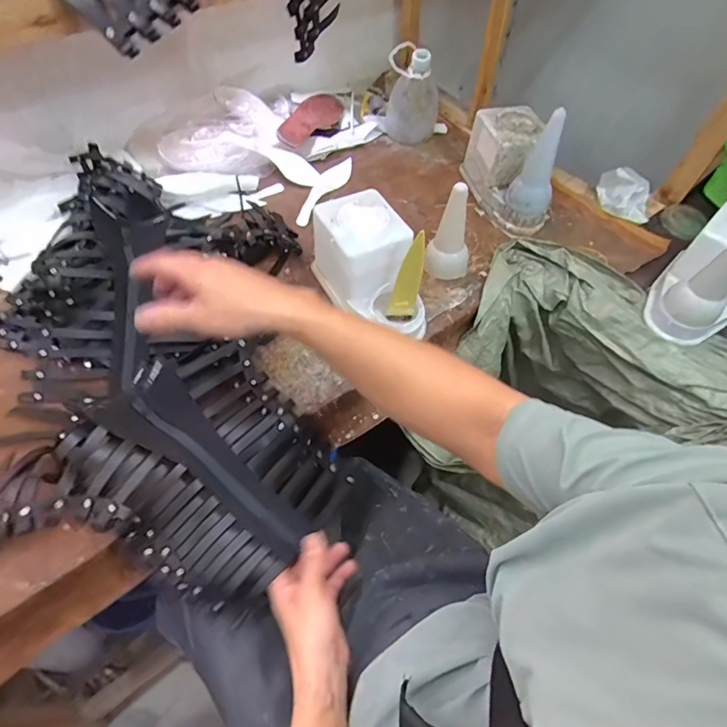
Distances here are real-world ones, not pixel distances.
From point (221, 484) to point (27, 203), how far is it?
0.555m

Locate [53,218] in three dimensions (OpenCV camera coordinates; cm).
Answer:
(-47.4, -22.2, 68.9)

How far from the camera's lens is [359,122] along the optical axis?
925 millimetres

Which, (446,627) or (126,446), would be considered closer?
(446,627)

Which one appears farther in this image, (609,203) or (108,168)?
(609,203)

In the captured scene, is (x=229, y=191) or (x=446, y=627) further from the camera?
(x=229, y=191)

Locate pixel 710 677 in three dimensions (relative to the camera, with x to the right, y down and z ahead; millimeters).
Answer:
(145, 131, 188)

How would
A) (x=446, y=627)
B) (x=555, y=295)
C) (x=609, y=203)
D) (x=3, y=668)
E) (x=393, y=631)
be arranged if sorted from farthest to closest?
1. (x=609, y=203)
2. (x=555, y=295)
3. (x=3, y=668)
4. (x=393, y=631)
5. (x=446, y=627)

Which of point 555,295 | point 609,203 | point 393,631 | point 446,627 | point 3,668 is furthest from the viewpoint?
point 609,203

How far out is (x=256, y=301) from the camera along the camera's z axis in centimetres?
37.7

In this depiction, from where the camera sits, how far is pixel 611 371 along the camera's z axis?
665mm

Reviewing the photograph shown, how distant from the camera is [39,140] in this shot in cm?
69.8

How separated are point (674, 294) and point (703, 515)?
19.14 inches

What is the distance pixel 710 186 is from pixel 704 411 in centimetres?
38.6

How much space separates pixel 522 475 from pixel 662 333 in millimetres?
416

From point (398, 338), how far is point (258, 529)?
266mm

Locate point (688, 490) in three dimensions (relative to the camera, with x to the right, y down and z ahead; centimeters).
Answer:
(17.7, 6.9, 24.5)

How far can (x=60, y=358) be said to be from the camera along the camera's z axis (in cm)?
56.8

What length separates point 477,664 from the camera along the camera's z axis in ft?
1.031

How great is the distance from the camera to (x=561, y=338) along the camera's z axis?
28.21 inches

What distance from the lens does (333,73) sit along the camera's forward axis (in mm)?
1039

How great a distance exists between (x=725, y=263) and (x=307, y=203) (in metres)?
0.598

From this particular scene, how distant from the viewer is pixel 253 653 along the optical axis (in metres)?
0.483
